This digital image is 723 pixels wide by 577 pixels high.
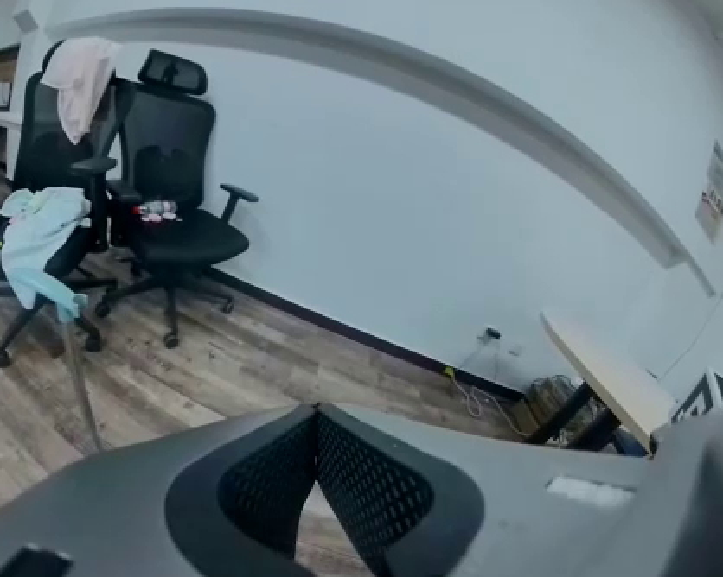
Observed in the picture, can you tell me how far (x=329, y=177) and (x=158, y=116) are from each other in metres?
0.88

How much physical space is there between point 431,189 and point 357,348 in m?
0.98

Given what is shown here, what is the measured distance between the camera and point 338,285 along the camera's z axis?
4.850 ft

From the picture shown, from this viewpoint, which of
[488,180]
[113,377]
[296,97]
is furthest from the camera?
[488,180]

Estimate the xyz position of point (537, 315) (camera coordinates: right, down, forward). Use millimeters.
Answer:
(1071, 170, 1489)

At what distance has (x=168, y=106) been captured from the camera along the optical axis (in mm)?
840

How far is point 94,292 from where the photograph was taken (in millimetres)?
896

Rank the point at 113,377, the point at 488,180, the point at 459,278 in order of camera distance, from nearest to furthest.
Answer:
the point at 113,377 → the point at 488,180 → the point at 459,278

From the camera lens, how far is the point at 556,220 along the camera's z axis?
1247 mm

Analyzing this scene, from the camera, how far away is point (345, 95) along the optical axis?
1049mm

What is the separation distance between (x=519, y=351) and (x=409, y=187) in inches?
49.56

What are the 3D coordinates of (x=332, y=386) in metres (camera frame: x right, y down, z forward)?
(-0.128, 0.472, 1.217)

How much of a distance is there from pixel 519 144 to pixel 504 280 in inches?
28.06

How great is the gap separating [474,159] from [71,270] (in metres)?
1.69

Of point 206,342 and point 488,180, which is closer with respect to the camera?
point 206,342

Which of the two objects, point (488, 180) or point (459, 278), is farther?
point (459, 278)

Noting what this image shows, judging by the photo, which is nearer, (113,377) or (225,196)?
(113,377)

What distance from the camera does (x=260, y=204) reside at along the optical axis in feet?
4.24

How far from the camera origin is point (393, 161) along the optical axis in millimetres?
1177

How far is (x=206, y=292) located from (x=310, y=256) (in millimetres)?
605

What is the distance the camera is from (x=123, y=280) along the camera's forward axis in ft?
3.53

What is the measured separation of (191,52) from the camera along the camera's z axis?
0.91m

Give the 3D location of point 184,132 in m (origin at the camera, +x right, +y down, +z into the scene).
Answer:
(-0.845, -0.774, 0.962)
